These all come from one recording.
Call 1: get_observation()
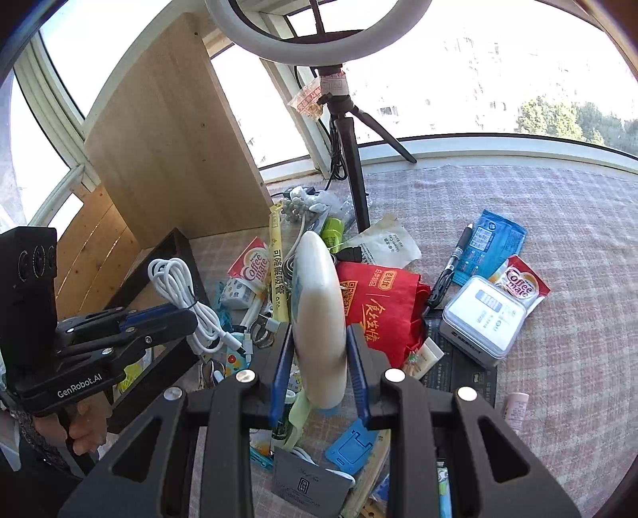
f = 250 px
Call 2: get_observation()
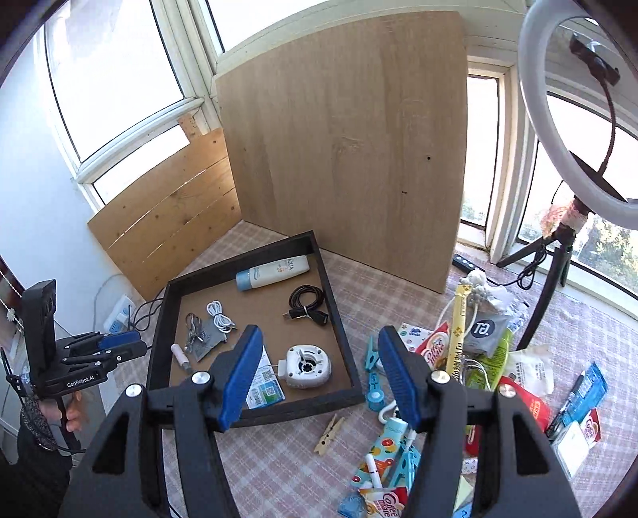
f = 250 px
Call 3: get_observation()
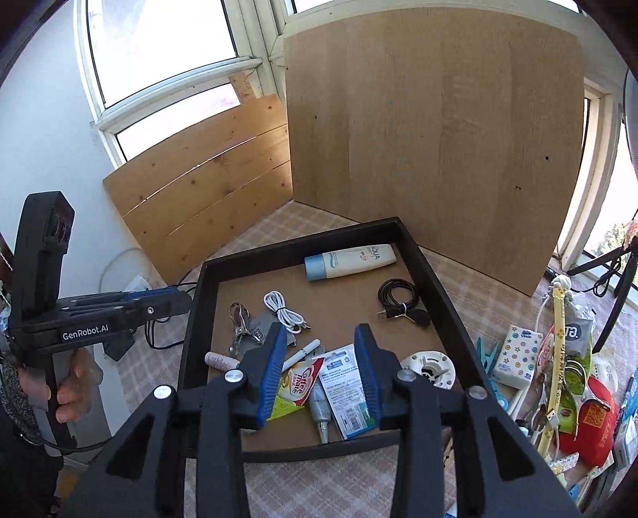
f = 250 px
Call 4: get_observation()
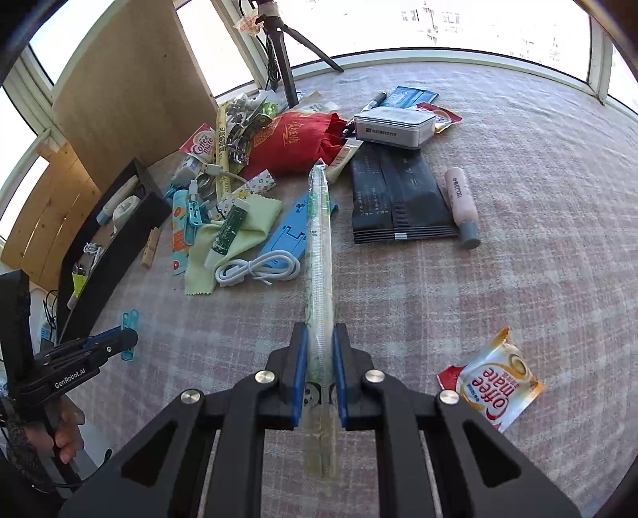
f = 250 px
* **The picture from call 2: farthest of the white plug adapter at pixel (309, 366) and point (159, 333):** Point (159, 333).
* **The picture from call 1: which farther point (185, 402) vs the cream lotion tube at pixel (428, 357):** The cream lotion tube at pixel (428, 357).
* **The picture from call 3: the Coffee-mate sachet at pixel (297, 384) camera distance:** 25.7 centimeters.
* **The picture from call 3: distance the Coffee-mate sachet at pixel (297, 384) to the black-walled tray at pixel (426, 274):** 21.4 centimeters.
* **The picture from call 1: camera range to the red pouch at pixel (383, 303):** 21.1 centimeters.
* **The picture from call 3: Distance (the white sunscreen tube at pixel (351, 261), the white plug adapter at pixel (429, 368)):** 19.7 centimeters.
